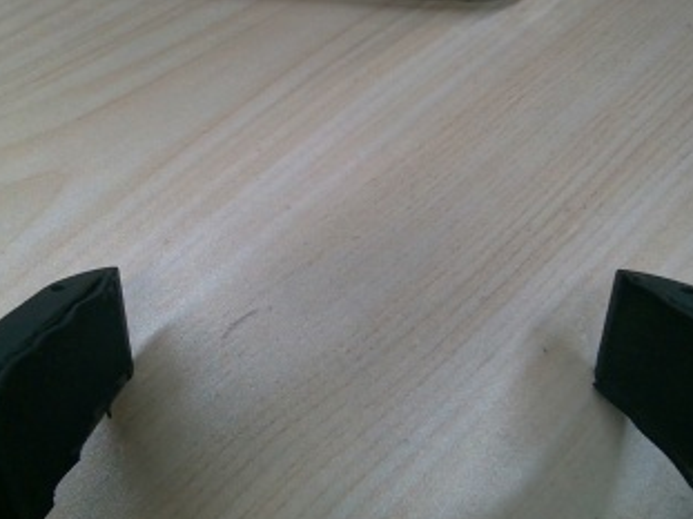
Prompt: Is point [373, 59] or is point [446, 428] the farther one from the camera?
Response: Point [373, 59]

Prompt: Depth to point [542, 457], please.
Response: Approx. 93 millimeters

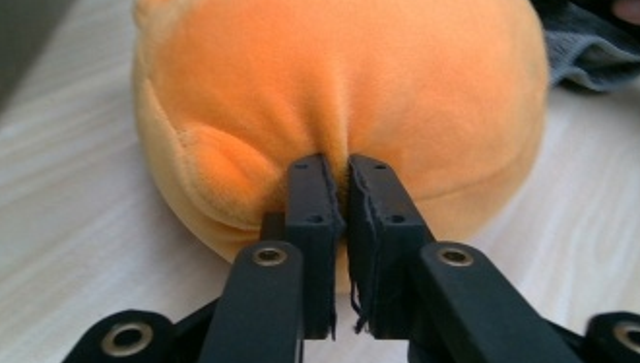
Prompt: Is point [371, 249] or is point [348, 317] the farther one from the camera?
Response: Point [348, 317]

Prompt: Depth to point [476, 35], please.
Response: Approx. 140 millimeters

